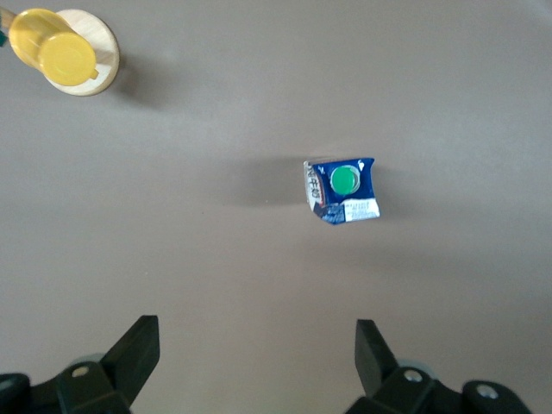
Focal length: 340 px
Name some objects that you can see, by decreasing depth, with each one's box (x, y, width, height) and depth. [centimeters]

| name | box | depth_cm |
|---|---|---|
| yellow plastic cup | [9, 9, 89, 77] | 39.6 |
| green bottle cap | [330, 166, 31, 30] | 37.5 |
| blue snack packet | [304, 158, 76, 67] | 37.5 |

